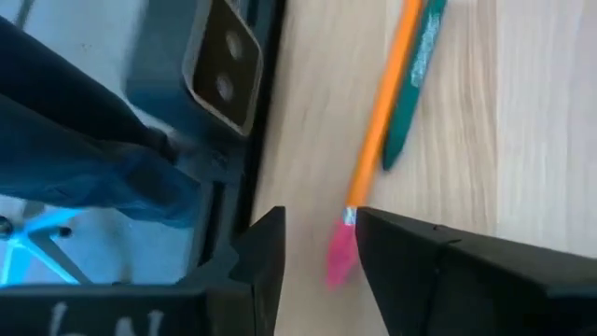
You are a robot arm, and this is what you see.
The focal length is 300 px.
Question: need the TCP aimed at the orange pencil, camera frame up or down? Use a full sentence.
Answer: For the jaws to point directly at the orange pencil, the camera frame direction is down.

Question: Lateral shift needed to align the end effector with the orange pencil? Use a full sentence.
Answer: The side offset from the fingertips to the orange pencil works out to 0.3 inches right.

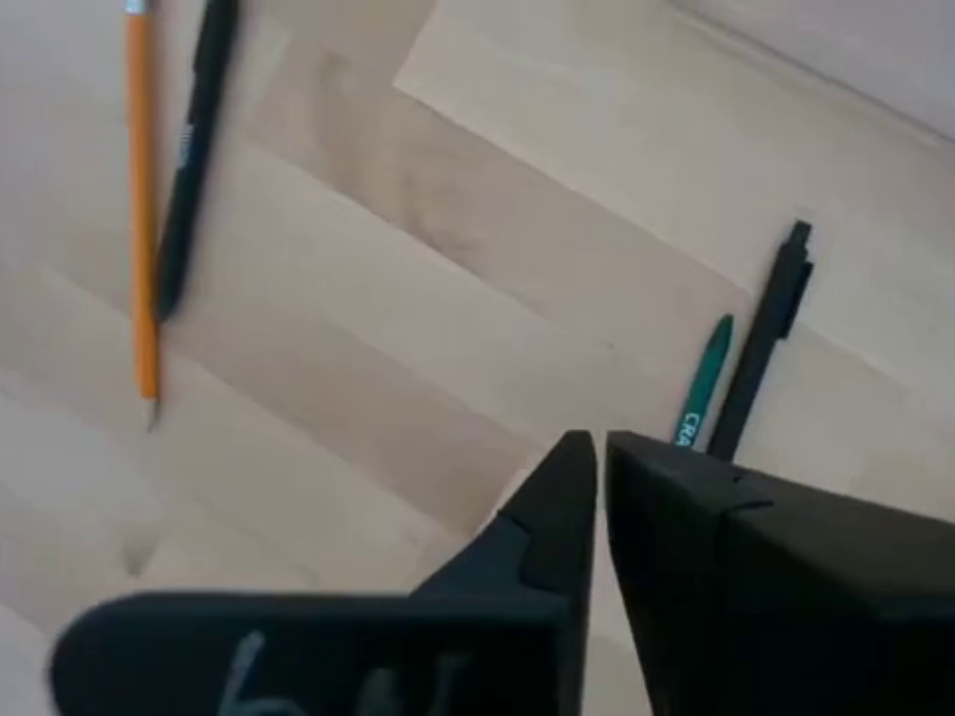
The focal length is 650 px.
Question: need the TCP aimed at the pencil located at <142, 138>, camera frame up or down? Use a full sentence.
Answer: For the jaws to point directly at the pencil located at <142, 138>, the camera frame direction is up.

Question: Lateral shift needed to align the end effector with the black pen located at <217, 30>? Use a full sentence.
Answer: The side offset from the fingertips to the black pen located at <217, 30> works out to 5.6 inches left.

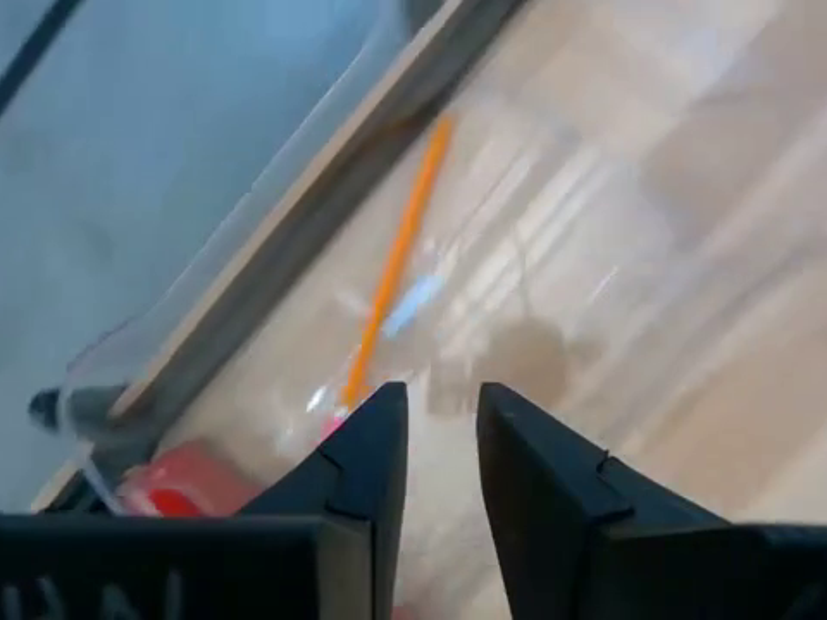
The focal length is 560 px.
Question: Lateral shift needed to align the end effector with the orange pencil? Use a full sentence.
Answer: The side offset from the fingertips to the orange pencil works out to 0.5 inches left.

